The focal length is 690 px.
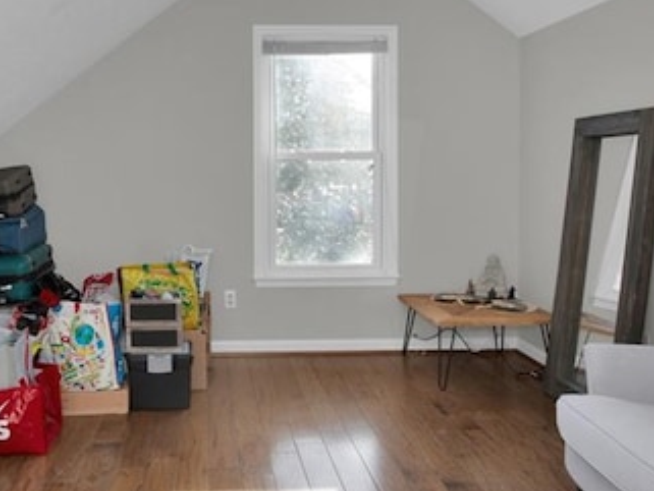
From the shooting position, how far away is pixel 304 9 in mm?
4415

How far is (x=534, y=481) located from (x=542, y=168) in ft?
7.08

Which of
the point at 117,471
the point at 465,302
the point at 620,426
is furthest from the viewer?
the point at 465,302

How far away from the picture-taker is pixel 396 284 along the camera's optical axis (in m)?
4.69

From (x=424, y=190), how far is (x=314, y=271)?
0.91 metres

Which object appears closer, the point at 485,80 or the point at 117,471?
the point at 117,471

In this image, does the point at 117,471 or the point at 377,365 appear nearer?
the point at 117,471

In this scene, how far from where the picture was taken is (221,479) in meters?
2.77

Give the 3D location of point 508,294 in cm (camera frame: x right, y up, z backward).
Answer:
(112, -30, -463)

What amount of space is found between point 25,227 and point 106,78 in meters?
1.17

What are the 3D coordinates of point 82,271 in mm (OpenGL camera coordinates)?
(-1588, -174, -4295)

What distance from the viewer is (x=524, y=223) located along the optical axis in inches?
187

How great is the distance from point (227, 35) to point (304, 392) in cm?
228

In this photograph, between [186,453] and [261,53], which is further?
[261,53]

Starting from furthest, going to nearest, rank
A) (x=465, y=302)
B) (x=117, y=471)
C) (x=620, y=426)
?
(x=465, y=302) > (x=117, y=471) > (x=620, y=426)

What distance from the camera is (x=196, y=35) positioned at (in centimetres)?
430

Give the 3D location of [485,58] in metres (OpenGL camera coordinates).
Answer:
(1.04, 1.26, -4.68)

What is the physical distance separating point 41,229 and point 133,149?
0.78 metres

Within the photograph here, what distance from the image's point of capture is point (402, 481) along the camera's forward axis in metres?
2.86

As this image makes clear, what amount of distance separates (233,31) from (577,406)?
304cm

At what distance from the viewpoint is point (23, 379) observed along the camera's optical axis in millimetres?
2985

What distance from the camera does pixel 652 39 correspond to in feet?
11.2

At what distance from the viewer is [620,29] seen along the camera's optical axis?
12.0 ft
